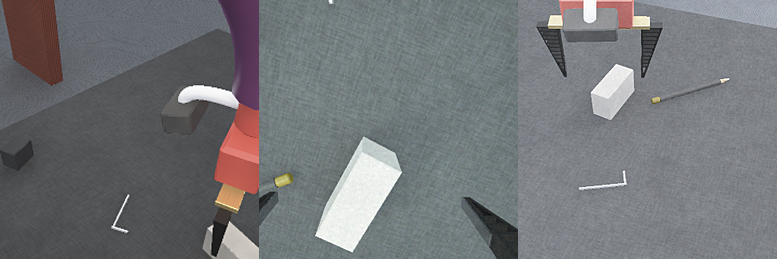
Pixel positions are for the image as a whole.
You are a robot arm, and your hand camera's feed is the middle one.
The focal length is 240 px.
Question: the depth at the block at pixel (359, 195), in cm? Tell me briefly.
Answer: The block at pixel (359, 195) sits 16 centimetres from the camera.

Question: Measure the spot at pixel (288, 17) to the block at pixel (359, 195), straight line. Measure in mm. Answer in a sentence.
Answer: The 3D distance between the spot at pixel (288, 17) and the block at pixel (359, 195) comes to 143 millimetres.

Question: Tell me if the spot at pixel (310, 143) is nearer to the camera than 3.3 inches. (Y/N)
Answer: N.

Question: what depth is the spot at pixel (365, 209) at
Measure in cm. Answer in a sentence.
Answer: The camera sees the spot at pixel (365, 209) at a depth of 17 centimetres.

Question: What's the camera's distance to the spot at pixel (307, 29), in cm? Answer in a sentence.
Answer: The z-distance from the camera to the spot at pixel (307, 29) is 18 centimetres.

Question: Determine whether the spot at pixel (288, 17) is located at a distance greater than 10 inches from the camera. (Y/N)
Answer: N.

